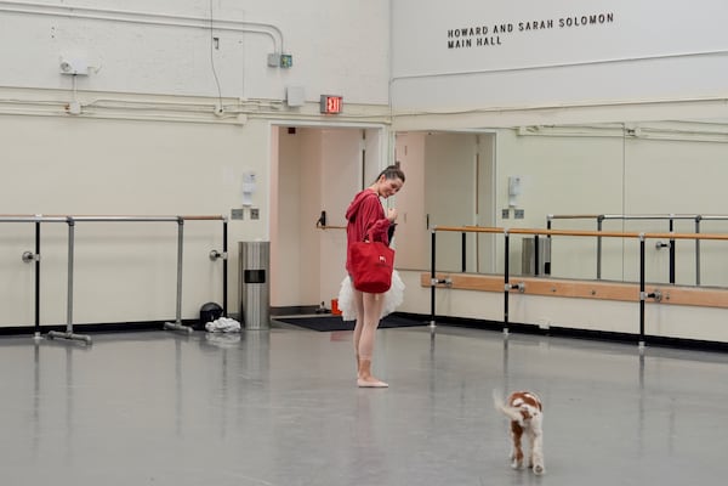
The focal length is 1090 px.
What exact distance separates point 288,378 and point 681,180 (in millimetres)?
4314

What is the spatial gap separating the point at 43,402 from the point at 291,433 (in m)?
1.93

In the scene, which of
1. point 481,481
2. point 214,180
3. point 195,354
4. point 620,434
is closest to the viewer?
point 481,481

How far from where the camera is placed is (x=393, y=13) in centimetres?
1290

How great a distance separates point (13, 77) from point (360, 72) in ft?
13.0

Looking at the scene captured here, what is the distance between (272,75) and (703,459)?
7.62m

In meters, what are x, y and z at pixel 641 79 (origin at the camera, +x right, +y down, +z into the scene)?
(2.67, -1.57, 10.53)

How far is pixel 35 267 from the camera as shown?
1077 centimetres

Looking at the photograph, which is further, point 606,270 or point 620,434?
point 606,270

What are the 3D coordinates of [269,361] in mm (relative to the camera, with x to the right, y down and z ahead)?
(-801, 1008, 9328)

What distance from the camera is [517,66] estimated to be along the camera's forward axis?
1160 cm

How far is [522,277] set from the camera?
11.5m

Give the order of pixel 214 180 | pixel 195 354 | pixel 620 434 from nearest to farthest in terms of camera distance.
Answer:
pixel 620 434 < pixel 195 354 < pixel 214 180

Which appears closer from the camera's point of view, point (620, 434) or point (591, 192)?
point (620, 434)

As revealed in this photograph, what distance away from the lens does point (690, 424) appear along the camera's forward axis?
6.74 metres

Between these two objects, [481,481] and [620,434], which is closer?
[481,481]

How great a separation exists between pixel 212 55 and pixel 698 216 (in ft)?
17.5

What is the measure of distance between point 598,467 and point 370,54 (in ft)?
26.3

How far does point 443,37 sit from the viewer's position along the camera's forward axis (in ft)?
40.5

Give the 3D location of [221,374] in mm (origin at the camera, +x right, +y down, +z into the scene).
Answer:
(-1111, 1026, 8531)

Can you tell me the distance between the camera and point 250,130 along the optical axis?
12133 millimetres

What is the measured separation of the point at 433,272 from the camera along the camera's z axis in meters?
12.1

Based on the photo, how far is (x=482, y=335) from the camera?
11211 millimetres
